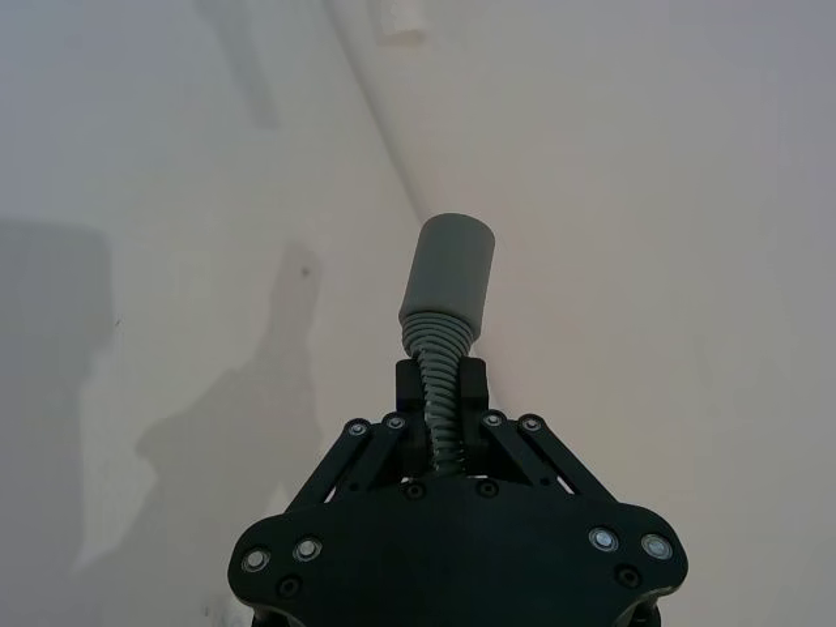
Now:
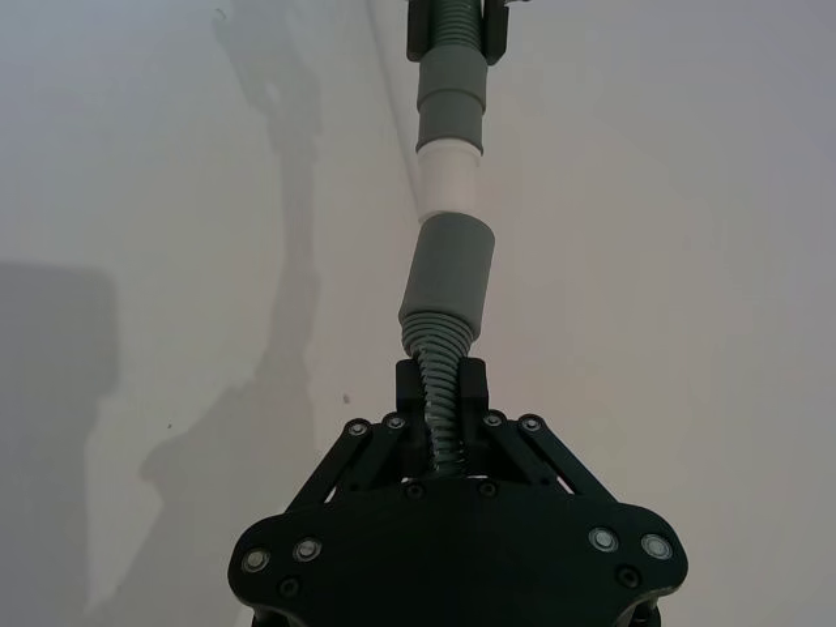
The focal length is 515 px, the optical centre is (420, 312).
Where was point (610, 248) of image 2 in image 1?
[554, 72]
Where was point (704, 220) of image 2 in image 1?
[648, 18]
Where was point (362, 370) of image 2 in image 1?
[310, 244]
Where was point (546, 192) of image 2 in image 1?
[480, 21]
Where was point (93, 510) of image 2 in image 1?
[58, 416]
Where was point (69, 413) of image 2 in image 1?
[3, 333]
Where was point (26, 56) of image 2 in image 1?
out of view
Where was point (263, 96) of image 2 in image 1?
out of view
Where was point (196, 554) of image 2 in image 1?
[175, 438]
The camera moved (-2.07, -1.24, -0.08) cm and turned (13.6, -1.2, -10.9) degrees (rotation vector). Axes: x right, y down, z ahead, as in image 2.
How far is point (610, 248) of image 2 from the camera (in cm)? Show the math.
Same point in image 1: (554, 72)
Lens distortion: small
With the camera's turn undone = (554, 72) rotated by (-13.6, 1.2, 10.9) degrees = (585, 234)
Parallax in x = 585 − 610 = -25 px
Pixels from centre = 585 − 420 = 165 px
Depth = (focal length × move right − pixels from centre × move ahead) / parallax = (515 × (-2.07) − 165 × (-0.08)) / (-25) = (-1066.05 − (-13.2)) / (-25) = -1052.85 / (-25) = 42.1 cm
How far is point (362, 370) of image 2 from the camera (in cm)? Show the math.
Same point in image 1: (310, 244)
Lens distortion: small
With the camera's turn undone = (310, 244) rotated by (-13.6, 1.2, 10.9) degrees = (325, 348)
Parallax in x = 325 − 362 = -37 px
Pixels from centre = 325 − 420 = -95 px
Depth = (focal length × move right − pixels from centre × move ahead) / parallax = (515 × (-2.07) − (-95) × (-0.08)) / (-37) = (-1066.05 − 7.6) / (-37) = -1073.65 / (-37) = 29.0 cm
